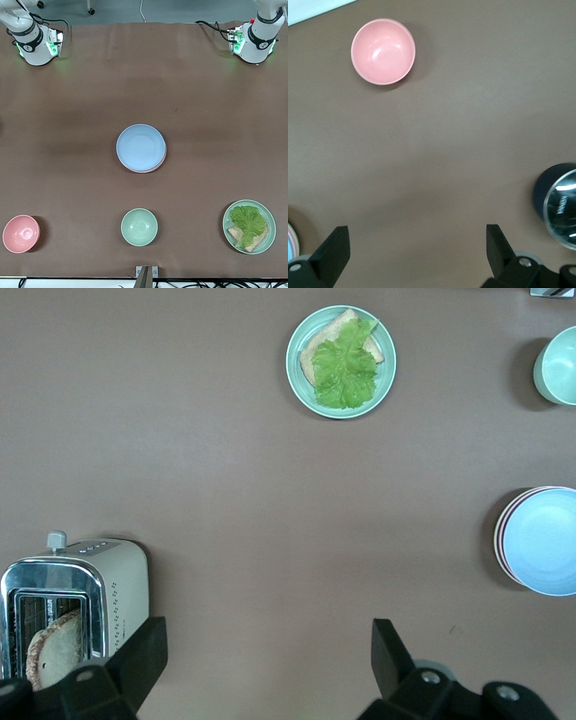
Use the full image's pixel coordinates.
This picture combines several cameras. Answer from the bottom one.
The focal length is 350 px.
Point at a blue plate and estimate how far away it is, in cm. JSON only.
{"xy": [542, 541], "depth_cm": 65.8}
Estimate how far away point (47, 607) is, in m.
0.52
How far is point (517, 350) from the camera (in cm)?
64.0
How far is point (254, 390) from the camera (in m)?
0.64
